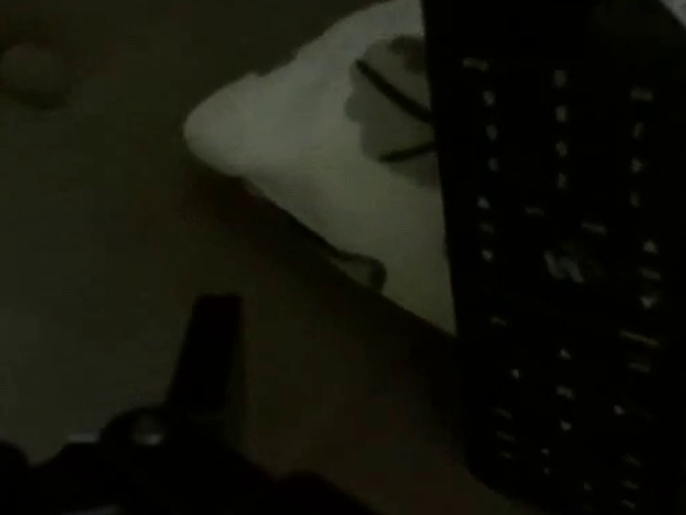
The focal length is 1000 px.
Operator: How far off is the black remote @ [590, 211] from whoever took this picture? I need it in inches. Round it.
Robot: about 8 in
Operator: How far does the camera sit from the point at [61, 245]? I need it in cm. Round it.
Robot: about 25 cm
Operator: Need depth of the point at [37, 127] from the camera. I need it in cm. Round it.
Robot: about 27 cm
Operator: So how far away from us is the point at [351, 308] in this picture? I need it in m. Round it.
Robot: about 0.28 m
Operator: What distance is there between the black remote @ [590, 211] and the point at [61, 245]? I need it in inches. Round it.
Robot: about 5 in
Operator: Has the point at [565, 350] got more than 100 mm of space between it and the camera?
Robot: yes
